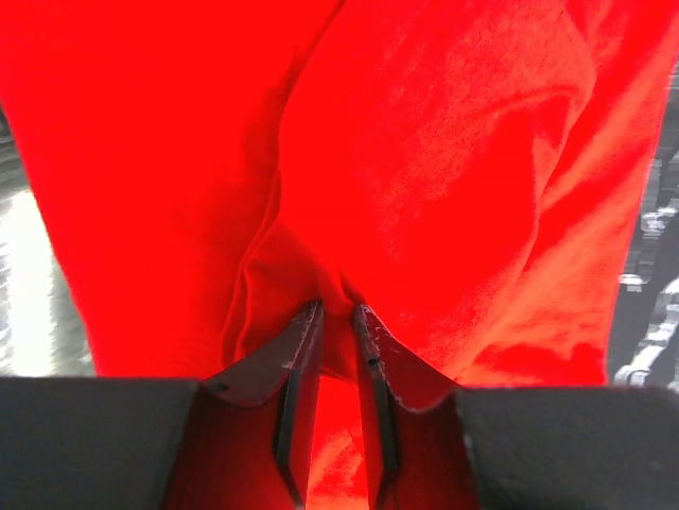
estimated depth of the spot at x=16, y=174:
11.0 cm
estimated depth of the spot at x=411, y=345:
15.4 cm
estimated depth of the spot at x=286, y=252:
12.8 cm
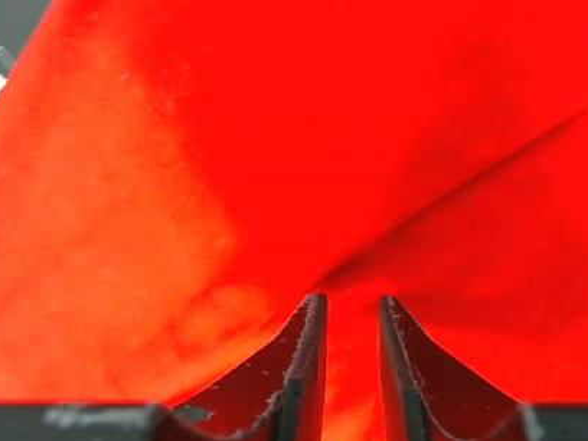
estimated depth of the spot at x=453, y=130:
13.5 cm
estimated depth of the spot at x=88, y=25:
17.0 cm
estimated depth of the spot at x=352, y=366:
16.1 cm
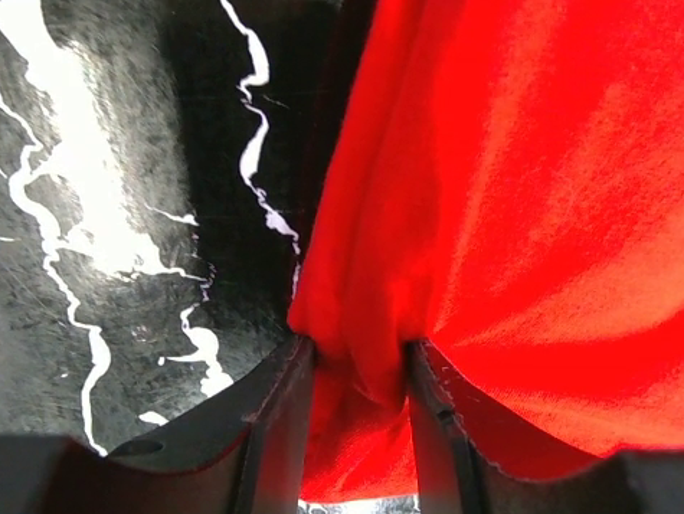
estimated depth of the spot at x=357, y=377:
13.4 cm
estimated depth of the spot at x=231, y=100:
11.7 cm
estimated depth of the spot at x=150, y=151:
11.9 cm
